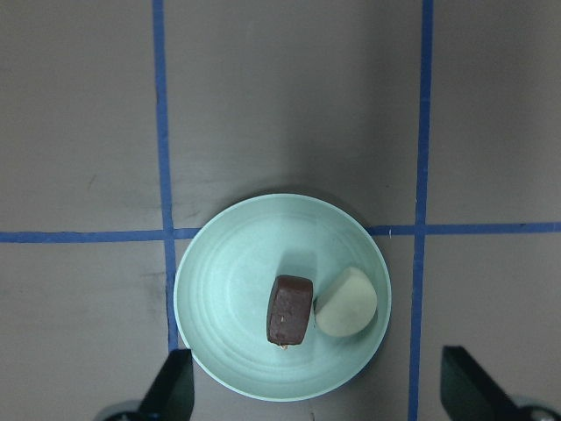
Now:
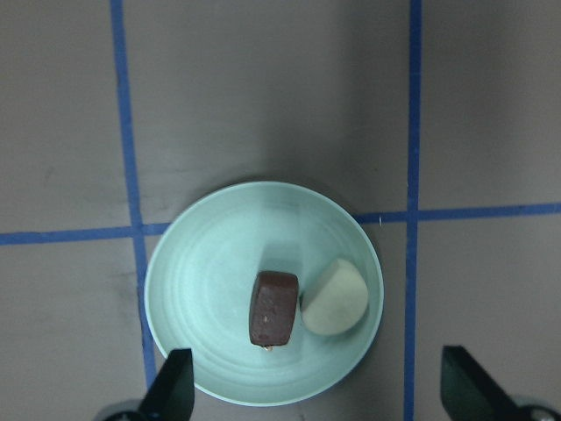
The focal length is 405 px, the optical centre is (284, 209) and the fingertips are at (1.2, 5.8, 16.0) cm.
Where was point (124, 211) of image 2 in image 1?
[157, 216]
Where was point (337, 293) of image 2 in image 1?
[348, 299]
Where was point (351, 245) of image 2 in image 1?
[362, 254]
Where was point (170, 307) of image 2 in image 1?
[195, 306]
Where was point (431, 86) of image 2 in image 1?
[440, 110]
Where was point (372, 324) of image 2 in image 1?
[380, 329]
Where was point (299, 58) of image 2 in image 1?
[321, 80]
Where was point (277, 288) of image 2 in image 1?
[293, 291]
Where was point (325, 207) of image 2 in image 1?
[339, 219]
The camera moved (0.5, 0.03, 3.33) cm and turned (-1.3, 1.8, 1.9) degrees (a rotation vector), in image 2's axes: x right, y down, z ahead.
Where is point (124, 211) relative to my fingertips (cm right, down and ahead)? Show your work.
In image 1: (157, 216)
Lens distortion: small
With the camera's turn undone = (157, 216) rotated by (1.3, -1.8, -1.9) degrees = (143, 211)
Disparity in x = 143 - 124 = 19 px
Pixels from centre = 143 - 284 = -141 px
Depth = (focal length * move right - pixels from centre * move ahead) / disparity = (405 * 0.5 - (-141) * 3.33) / 19 = (202.5 - (-469.53)) / 19 = 672.03 / 19 = 35.4 cm
Right of the camera = (x - centre x) * depth / focal length = (124 - 284) * 35.4 / 405 = -14.0 cm
Down from the camera = (y - centre y) * depth / focal length = (211 - 209) * 35.4 / 405 = 0.2 cm
From the fingertips = (right, down, depth) - fingertips = (-14.0, 0.2, 35.4) - (1.2, 5.8, 16.0) = (-15.2, -5.6, 19.4) cm
Would closing now pinch that exact spot? no
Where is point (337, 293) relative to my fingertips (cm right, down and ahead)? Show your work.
In image 1: (348, 299)
Lens distortion: small
With the camera's turn undone = (348, 299) rotated by (1.3, -1.8, -1.9) degrees = (338, 287)
Disparity in y = 287 - 293 = -6 px, too small to triangulate
Depth: about 32.7 cm
Right of the camera = (x - centre x) * depth / focal length = (337 - 284) * 32.7 / 405 = 4.3 cm
Down from the camera = (y - centre y) * depth / focal length = (293 - 209) * 32.7 / 405 = 6.8 cm
From the fingertips = (right, down, depth) - fingertips = (4.3, 6.8, 32.7) - (1.2, 5.8, 16.0) = (3.1, 1.0, 16.7) cm
Would closing now pinch that exact spot? no
